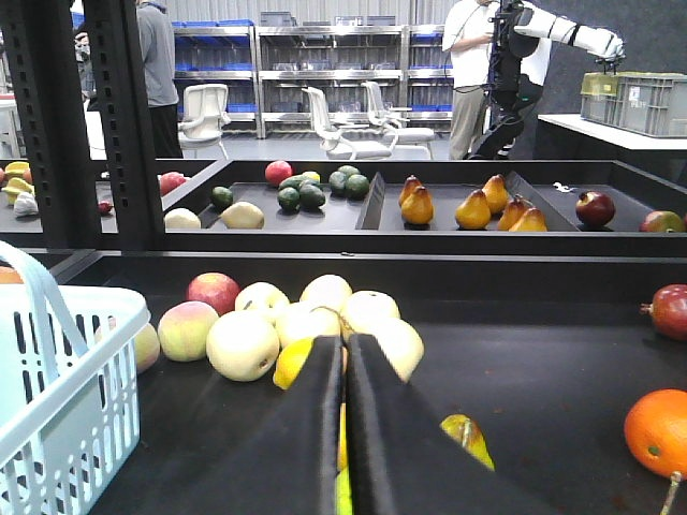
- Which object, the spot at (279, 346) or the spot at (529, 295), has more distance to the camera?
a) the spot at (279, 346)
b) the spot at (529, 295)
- b) the spot at (529, 295)
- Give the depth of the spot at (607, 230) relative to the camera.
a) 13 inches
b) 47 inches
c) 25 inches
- b) 47 inches
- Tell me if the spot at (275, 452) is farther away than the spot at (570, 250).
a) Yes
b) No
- b) No
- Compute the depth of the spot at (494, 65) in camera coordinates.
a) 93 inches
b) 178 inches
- a) 93 inches
